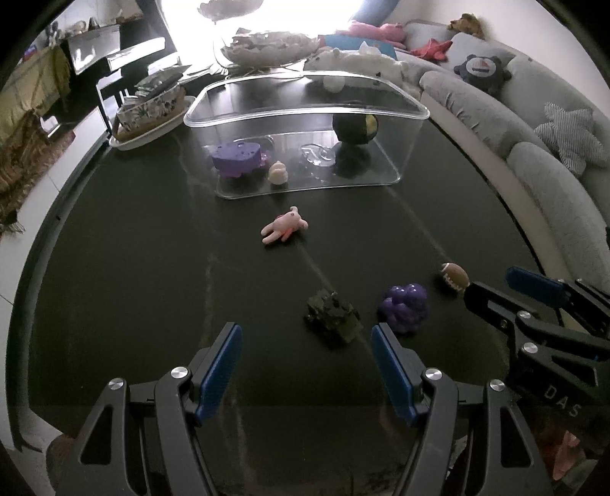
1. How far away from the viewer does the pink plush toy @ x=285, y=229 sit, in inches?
7.8 in
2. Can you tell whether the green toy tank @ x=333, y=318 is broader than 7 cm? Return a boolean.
False
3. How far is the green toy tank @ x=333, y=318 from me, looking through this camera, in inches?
5.7 in
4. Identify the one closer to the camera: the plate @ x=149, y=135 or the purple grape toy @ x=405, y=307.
The purple grape toy
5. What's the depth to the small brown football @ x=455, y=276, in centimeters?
17.0 cm
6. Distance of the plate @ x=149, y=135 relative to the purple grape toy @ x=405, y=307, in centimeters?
46.7 cm
